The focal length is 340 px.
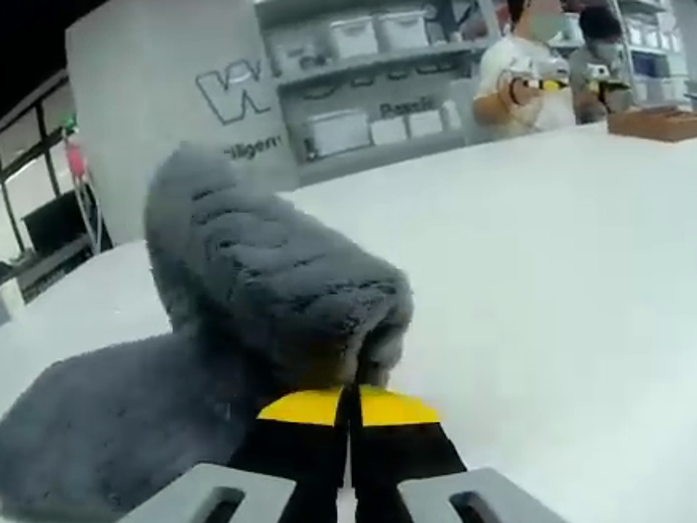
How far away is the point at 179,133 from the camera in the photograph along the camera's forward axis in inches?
89.45

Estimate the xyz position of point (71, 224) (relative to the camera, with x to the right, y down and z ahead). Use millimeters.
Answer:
(-2729, -296, 2508)

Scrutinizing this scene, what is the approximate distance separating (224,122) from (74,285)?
6.783 ft

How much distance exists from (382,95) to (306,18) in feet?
2.851

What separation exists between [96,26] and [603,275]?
333.6 centimetres

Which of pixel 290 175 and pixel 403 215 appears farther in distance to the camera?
pixel 290 175

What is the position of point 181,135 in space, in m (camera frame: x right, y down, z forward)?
(-1.302, -0.965, 2.279)

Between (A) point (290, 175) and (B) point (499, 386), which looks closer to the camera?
(B) point (499, 386)

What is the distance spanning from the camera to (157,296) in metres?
0.425

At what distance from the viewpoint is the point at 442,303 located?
25.6 cm

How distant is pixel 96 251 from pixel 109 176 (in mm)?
620

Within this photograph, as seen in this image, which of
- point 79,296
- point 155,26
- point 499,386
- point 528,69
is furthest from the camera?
point 155,26

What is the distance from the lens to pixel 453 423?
15.2cm

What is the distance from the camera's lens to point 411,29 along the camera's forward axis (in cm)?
169.9

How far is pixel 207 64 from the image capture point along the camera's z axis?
7.019 feet

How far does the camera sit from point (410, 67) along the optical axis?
2347mm

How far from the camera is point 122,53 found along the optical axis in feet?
6.168

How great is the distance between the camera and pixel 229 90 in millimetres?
2250

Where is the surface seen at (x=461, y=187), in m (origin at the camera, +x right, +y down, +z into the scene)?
(0.191, -0.122, 0.543)

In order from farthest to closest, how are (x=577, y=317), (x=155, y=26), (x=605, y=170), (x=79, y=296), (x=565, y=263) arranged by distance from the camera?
(x=155, y=26) > (x=79, y=296) > (x=605, y=170) > (x=565, y=263) > (x=577, y=317)

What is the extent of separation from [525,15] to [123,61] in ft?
9.052

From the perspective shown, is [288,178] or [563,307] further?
[288,178]

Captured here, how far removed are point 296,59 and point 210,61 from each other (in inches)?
34.68
